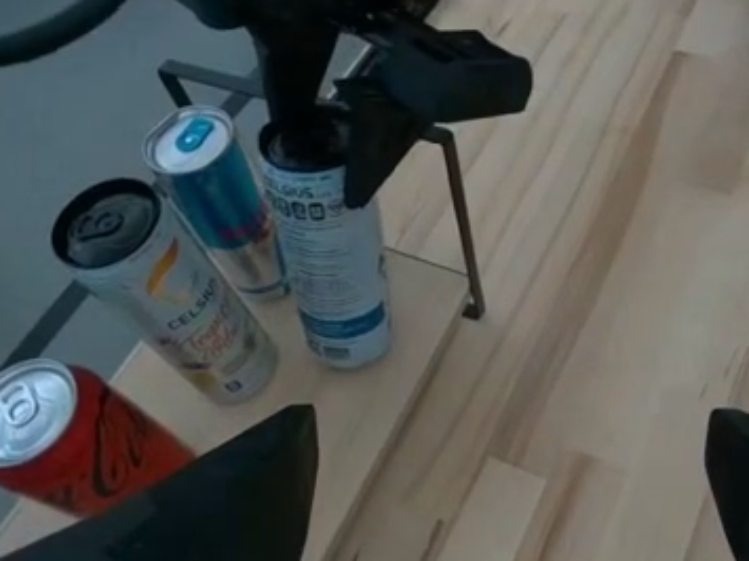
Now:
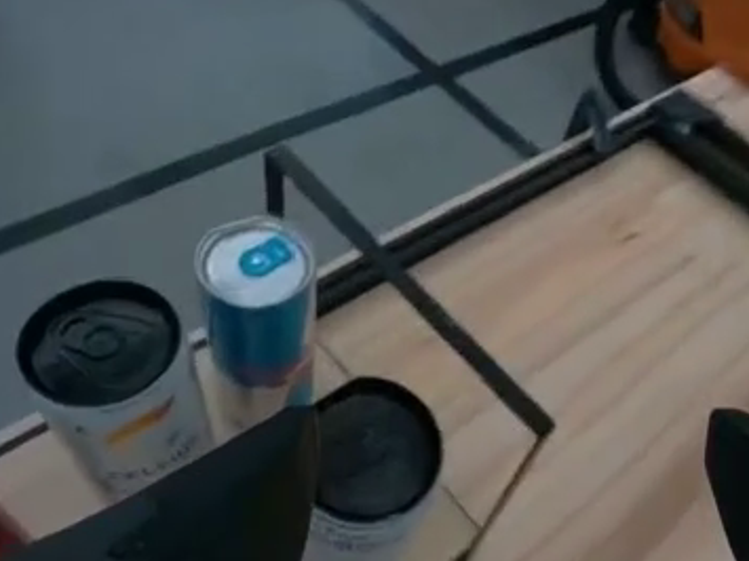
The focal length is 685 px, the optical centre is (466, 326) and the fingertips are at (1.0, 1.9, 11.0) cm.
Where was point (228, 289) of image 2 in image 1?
[178, 166]
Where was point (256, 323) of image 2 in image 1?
[213, 183]
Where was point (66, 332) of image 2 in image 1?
[82, 229]
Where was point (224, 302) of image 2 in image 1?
[180, 174]
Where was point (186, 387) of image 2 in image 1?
[181, 233]
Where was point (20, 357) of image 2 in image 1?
[58, 253]
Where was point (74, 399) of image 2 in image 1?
[105, 263]
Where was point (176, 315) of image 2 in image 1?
[148, 184]
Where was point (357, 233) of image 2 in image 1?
[253, 87]
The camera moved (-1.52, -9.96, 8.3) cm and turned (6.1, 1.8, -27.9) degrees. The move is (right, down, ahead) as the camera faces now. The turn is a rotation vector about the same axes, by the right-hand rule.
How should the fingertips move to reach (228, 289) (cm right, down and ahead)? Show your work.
In image 1: (178, 166)
Lens distortion: small
Without the rotation = (178, 166) rotated by (-6.1, -1.8, 27.9) degrees = (252, 119)
Shift in y = 119 - 289 = -170 px
Pixels from centre = 119 - 326 = -207 px
Depth = (focal length * move down - pixels from centre * move ahead) / shift = (685 * (-9.96) - (-207) * 8.3) / (-170) = (-6822.6 - (-1718.1)) / (-170) = -5104.5 / (-170) = 30.0 cm
Right of the camera = (x - centre x) * depth / focal length = (228 - 466) * 30.0 / 685 = -10.4 cm
Down from the camera = (y - centre y) * depth / focal length = (289 - 326) * 30.0 / 685 = -1.6 cm
From the fingertips = (right, down, depth) - fingertips = (-10.4, -1.6, 30.0) - (1.0, 1.9, 11.0) = (-11.4, -3.5, 19.0) cm
Would closing now pinch that exact spot? no
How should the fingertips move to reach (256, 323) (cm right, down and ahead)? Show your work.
In image 1: (213, 183)
Lens distortion: small
Without the rotation = (213, 183) rotated by (-6.1, -1.8, 27.9) degrees = (274, 149)
Shift in y = 149 - 323 = -174 px
Pixels from centre = 149 - 326 = -177 px
Depth = (focal length * move down - pixels from centre * move ahead) / shift = (685 * (-9.96) - (-177) * 8.3) / (-174) = (-6822.6 - (-1469.1)) / (-174) = -5353.5 / (-174) = 30.8 cm
Right of the camera = (x - centre x) * depth / focal length = (256 - 466) * 30.8 / 685 = -9.4 cm
Down from the camera = (y - centre y) * depth / focal length = (323 - 326) * 30.8 / 685 = -0.1 cm
From the fingertips = (right, down, depth) - fingertips = (-9.4, -0.1, 30.8) - (1.0, 1.9, 11.0) = (-10.4, -2.0, 19.8) cm
Would closing now pinch that exact spot? no
